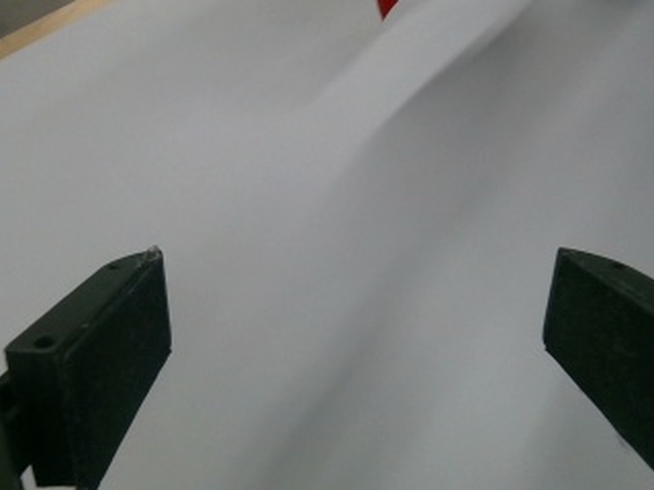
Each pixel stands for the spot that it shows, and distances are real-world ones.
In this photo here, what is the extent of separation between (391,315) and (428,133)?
113mm

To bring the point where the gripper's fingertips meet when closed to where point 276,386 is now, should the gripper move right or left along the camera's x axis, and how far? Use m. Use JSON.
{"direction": "left", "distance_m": 0.024}

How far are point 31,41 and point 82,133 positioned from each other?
0.198 m

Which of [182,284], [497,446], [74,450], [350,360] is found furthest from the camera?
[182,284]

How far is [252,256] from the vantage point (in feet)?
0.680

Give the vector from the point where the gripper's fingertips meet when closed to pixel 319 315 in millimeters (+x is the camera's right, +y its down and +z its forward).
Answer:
(-8, 22, 73)

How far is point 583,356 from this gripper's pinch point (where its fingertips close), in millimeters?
54

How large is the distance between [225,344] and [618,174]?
0.656 ft

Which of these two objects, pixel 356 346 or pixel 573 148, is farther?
pixel 573 148

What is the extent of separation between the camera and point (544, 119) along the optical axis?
9.62 inches

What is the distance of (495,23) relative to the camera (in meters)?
0.306

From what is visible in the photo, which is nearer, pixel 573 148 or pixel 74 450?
pixel 74 450

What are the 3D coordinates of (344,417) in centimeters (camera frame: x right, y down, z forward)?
(0.6, 6.3, 16.2)

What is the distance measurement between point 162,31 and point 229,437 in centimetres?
31.3

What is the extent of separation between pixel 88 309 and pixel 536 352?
0.158 metres

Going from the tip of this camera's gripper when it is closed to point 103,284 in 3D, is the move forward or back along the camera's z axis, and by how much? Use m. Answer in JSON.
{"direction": "back", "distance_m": 0.035}

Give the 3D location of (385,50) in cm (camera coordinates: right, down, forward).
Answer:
(3.9, -13.1, 29.9)

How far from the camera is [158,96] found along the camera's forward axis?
289 mm

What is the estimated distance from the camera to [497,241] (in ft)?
0.662

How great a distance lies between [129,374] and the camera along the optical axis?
79 mm

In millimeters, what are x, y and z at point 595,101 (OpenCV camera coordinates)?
(148, -79, 249)

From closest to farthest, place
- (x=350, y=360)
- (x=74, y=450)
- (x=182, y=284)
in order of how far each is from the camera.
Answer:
(x=74, y=450) < (x=350, y=360) < (x=182, y=284)

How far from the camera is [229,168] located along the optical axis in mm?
243

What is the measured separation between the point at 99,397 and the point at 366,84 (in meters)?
0.250

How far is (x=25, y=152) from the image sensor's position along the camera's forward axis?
0.267m

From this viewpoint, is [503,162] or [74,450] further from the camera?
[503,162]

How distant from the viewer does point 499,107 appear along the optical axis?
25.4cm
